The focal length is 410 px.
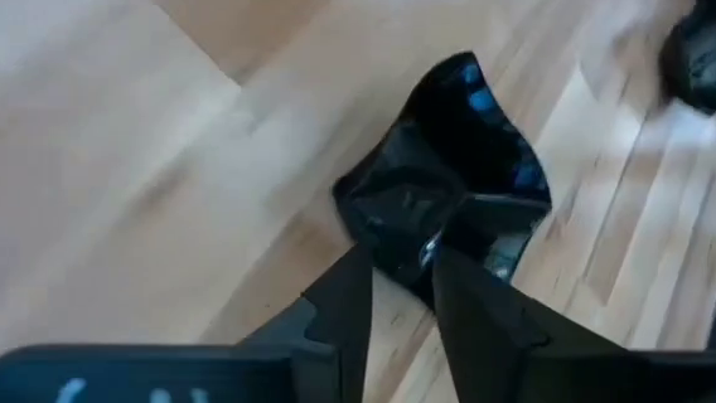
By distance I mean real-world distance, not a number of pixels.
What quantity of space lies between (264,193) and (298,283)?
0.115 ft

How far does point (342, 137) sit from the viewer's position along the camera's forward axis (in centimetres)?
15.7

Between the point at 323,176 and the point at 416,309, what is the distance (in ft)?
0.240

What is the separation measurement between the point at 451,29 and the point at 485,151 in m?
0.074

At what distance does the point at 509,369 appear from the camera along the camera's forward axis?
0.064m

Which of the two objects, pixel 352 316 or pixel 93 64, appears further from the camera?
pixel 93 64

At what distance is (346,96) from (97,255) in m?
0.097

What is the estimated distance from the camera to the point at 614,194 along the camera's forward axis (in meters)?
0.271

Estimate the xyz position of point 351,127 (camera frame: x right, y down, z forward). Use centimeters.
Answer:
(-0.3, -2.9, 15.9)

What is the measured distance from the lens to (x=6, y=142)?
0.106m

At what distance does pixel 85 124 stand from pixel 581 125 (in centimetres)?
25.5

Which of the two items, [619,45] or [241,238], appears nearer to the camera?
[241,238]

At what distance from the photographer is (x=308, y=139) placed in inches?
5.89

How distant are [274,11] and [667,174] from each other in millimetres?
332

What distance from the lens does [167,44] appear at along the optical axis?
12.4 cm

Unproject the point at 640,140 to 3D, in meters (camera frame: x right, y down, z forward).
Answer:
(0.209, -0.045, 0.291)

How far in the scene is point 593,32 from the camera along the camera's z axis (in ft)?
0.832

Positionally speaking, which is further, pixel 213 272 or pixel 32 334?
pixel 213 272

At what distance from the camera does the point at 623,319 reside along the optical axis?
0.282m

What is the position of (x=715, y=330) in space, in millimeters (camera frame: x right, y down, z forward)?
(345, 125, 380)

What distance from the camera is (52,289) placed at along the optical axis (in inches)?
4.38

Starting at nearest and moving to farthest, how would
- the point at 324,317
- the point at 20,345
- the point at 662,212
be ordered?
the point at 324,317 → the point at 20,345 → the point at 662,212

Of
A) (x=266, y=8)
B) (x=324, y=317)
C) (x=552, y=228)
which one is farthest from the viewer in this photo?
(x=552, y=228)
